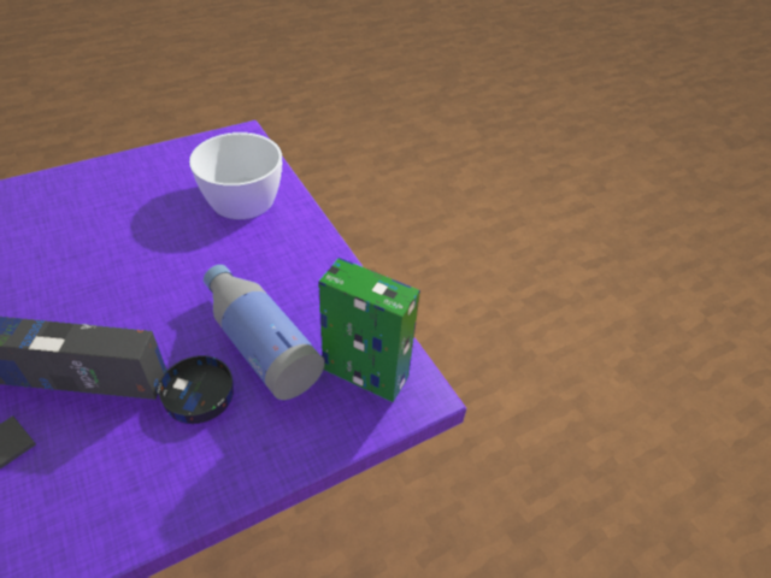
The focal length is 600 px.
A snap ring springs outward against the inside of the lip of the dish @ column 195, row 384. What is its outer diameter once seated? ~7 cm
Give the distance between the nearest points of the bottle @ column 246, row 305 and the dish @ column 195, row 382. ~2 cm
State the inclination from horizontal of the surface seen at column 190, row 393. ~0°
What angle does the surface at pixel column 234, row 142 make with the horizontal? ~84°
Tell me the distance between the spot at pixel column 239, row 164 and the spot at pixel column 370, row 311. ~40 cm
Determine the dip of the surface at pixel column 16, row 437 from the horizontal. ~0°
